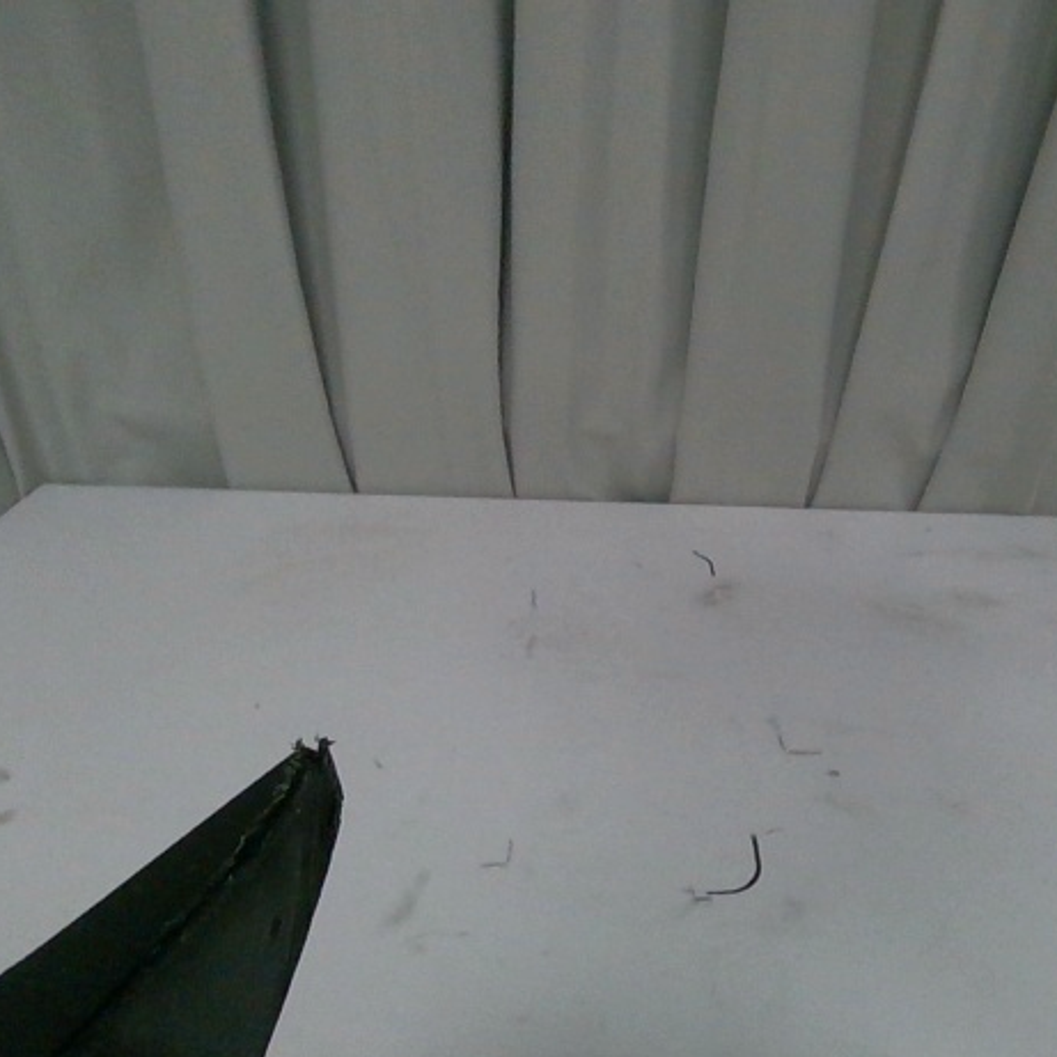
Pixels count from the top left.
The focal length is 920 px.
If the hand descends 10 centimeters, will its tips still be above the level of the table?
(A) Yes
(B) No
(A)
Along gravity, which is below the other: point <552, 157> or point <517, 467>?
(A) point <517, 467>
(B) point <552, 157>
(A)
